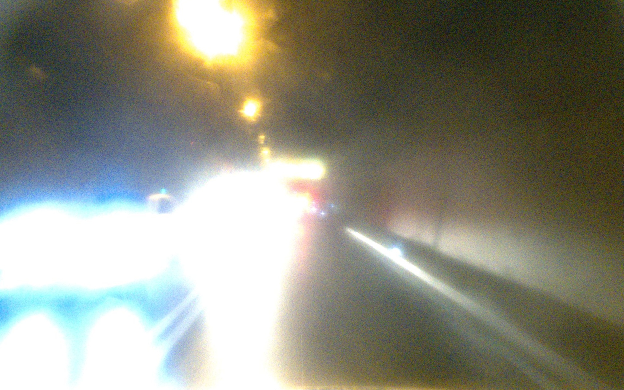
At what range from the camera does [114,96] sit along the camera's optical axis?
17.8 metres

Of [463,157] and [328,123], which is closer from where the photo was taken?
[463,157]

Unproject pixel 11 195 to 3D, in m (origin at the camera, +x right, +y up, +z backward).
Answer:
(-7.14, -0.08, -12.26)

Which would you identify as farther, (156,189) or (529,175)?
(156,189)

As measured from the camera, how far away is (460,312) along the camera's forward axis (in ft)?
22.8

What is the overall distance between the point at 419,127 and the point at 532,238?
770 cm

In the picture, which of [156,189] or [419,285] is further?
[156,189]

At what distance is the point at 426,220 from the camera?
14.5 metres

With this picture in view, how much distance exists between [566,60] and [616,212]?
2180mm

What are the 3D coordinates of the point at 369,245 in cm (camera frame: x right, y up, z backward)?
(150, -148, -1519)

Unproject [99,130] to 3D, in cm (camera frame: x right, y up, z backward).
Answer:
(-734, 196, -1767)

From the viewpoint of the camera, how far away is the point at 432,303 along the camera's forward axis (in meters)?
7.78

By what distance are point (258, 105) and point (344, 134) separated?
54623mm

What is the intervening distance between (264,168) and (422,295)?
6909cm

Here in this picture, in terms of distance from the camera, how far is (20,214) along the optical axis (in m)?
12.6

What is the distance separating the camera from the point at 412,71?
1418cm

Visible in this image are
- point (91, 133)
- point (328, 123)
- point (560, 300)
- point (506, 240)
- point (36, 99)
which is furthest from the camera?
point (328, 123)

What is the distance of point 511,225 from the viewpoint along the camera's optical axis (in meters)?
9.17

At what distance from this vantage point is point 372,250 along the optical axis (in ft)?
46.8

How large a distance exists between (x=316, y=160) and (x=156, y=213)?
2657 inches

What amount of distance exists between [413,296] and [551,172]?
274 centimetres

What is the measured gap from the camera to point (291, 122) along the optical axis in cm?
7640

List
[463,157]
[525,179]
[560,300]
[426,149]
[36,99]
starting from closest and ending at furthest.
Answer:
[560,300], [525,179], [463,157], [36,99], [426,149]
